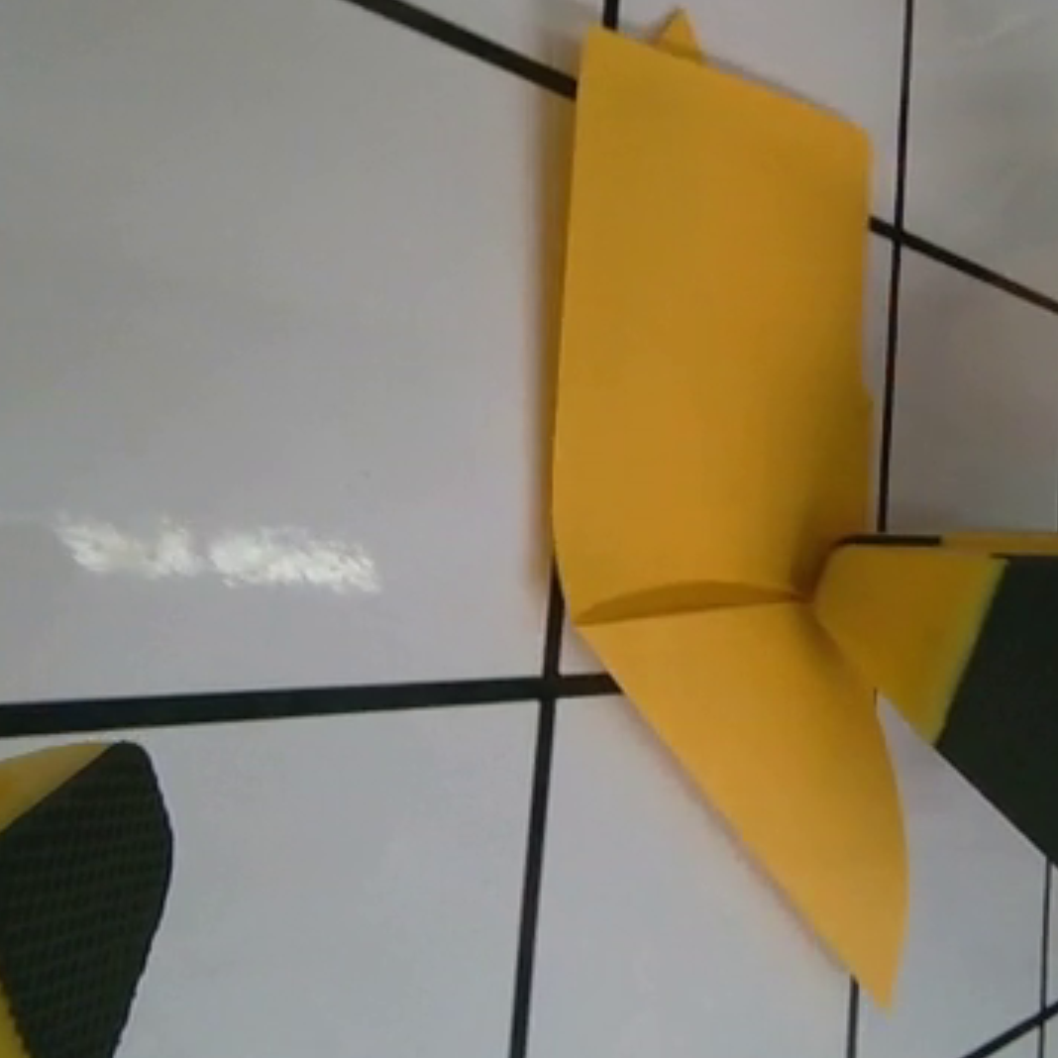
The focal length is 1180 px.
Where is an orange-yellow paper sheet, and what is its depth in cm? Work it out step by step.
Position in the image: (714, 408)
Edges: (694, 39), (737, 837)
Span in the image = sqrt((737 - 694)^2 + (837 - 39)^2) = 799 px
Real span: about 15.1 cm
Depth = focal length * real span / span in the image = 1180 * 15.1 / 799 = 22.3 cm
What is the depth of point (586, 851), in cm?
19.8
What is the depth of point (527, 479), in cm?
19.0
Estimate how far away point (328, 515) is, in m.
0.163
